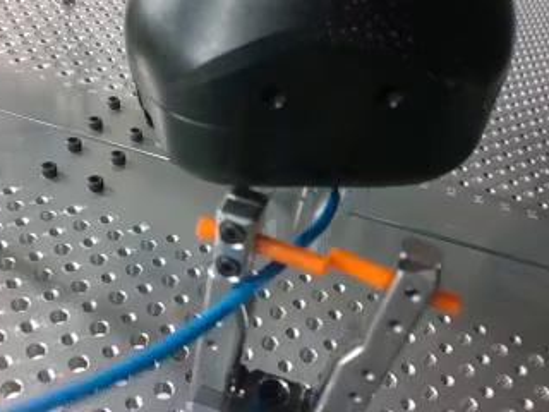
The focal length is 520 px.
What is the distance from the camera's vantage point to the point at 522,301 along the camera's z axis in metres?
0.316

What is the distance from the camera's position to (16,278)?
0.847 feet

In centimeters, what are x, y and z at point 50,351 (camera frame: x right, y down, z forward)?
(-10.1, 6.5, 23.2)

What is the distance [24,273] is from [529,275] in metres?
0.297

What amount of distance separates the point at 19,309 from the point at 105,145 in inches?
5.51

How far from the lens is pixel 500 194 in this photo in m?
0.397

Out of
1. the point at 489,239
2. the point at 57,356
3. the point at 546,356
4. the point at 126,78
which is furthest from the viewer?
the point at 126,78

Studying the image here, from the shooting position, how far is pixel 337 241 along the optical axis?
32.5 centimetres

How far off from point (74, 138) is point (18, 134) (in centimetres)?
3.8

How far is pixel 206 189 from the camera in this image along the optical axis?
33.8cm

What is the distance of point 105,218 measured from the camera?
0.303 metres

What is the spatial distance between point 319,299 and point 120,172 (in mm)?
151

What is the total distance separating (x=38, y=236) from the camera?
282mm

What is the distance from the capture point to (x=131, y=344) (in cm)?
24.3

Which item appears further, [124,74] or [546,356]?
[124,74]

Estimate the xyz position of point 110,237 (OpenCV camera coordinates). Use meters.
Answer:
(-0.094, 0.018, 0.295)

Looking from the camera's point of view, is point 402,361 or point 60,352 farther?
point 402,361
